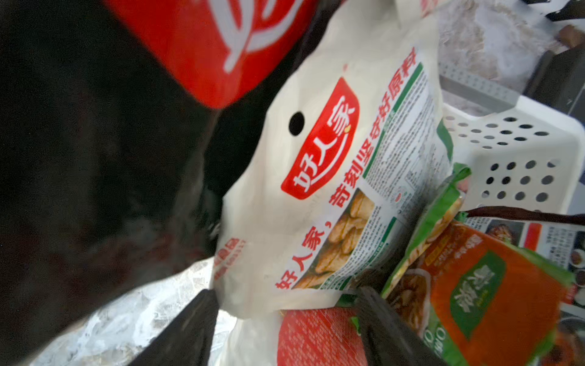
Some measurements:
To center on the white basket at [521, 148], the arm must translate right.
In the left-right direction, the bag at [350, 165] is displaced from the claw by 3.1 centimeters right.
The estimated depth of the bag at [350, 165] from the camera is 10.4 centimeters.
The remaining forward travel before the fingers are even with the white basket at [521, 148] is 13.2 centimeters.
The gripper, to aim squarely at the white basket at [521, 148], must move in the image up.
